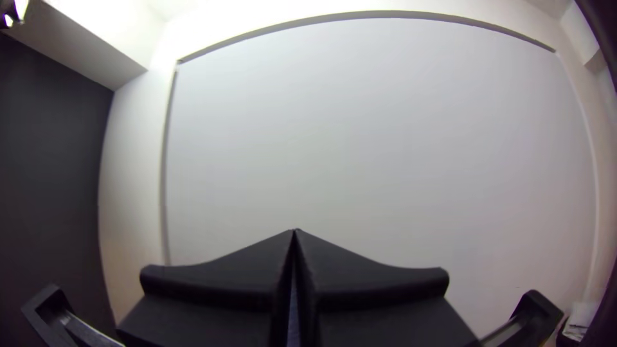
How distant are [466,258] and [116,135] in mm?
1441

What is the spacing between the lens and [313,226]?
55.7 centimetres

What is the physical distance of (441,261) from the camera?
46.1 centimetres

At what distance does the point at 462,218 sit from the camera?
0.457 m

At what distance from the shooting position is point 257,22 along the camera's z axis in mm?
673

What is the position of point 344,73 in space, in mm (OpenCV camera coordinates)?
(150, -302, 581)

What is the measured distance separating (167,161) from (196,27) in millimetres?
626

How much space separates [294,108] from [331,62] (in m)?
0.188

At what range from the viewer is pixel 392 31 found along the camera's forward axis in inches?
21.90

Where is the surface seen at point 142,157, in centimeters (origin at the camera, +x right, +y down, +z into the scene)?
(-59.1, -8.2, 72.4)

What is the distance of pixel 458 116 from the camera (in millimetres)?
481

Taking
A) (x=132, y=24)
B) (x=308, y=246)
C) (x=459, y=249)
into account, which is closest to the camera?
(x=308, y=246)

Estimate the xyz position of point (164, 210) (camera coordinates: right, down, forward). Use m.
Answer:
(-0.448, 0.114, 0.678)

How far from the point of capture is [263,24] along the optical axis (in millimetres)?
665

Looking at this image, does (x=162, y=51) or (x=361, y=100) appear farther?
(x=162, y=51)

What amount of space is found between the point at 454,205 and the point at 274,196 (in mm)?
492

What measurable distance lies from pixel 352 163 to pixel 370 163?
0.153 ft

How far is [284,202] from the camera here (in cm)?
58.3

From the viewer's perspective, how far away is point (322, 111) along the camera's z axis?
23.03 inches

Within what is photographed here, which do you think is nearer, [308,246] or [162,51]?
[308,246]

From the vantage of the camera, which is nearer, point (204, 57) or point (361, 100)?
point (361, 100)

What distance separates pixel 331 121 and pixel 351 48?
10.23 inches

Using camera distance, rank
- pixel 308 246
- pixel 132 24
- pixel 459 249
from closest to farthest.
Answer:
1. pixel 308 246
2. pixel 459 249
3. pixel 132 24
